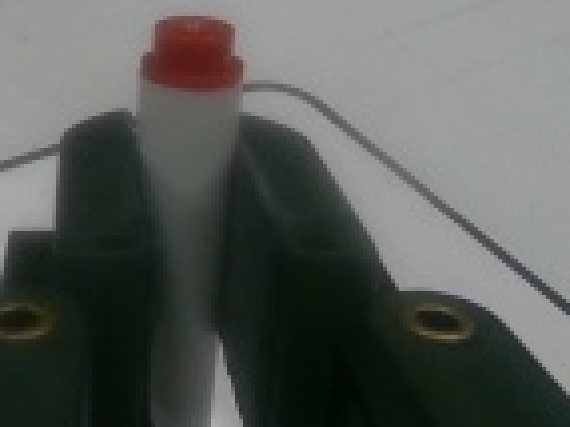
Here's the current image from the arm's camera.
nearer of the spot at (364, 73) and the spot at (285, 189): the spot at (285, 189)
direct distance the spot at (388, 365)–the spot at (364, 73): 24.6 centimeters
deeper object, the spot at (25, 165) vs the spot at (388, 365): the spot at (25, 165)
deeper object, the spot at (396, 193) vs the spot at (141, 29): the spot at (141, 29)
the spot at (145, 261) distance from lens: 7.7 centimeters
